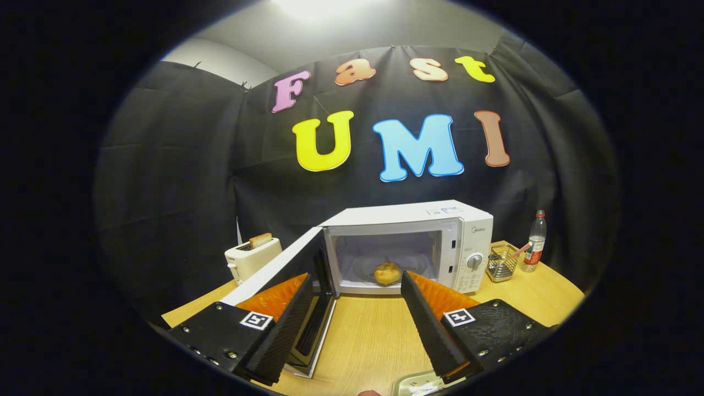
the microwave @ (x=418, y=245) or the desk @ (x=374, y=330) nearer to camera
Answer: The desk.
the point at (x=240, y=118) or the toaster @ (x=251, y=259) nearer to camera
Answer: The toaster @ (x=251, y=259).
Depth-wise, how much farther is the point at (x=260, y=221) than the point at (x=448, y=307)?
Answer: 79.4 cm.
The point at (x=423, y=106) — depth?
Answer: 64.0 cm.
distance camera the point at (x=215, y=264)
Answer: 67.3 cm.
